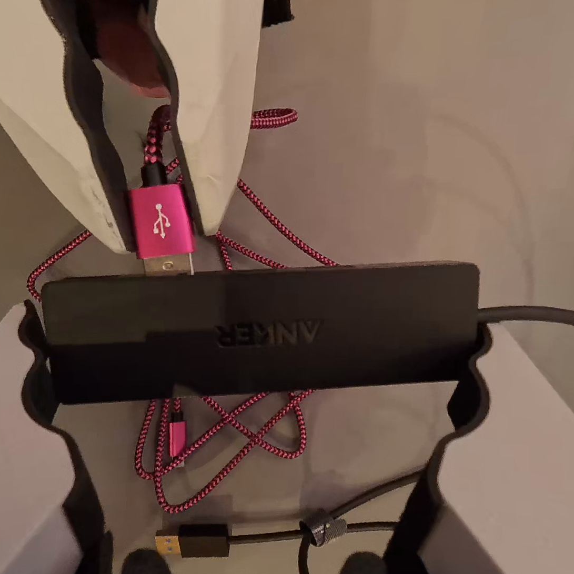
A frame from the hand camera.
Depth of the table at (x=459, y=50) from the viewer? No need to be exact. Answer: Roughly 11 inches.
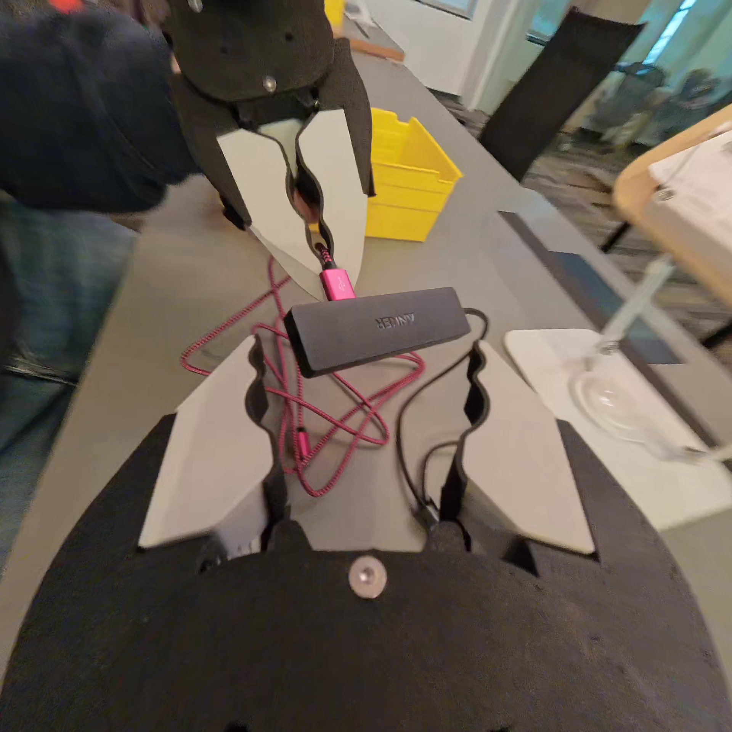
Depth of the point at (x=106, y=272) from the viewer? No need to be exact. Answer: Roughly 13 inches.
